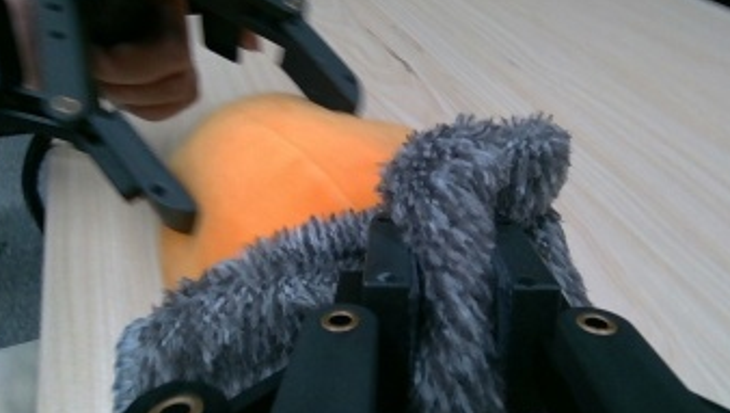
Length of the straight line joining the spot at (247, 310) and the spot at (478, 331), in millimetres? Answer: 42 mm.
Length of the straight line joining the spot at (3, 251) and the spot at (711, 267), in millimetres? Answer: 1459 mm.
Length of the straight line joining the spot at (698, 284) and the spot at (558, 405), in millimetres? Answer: 208 mm.
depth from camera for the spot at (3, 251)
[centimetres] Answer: 121.2 cm.
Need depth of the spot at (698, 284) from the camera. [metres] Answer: 0.220 m.
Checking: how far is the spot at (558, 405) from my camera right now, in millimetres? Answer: 64 mm.
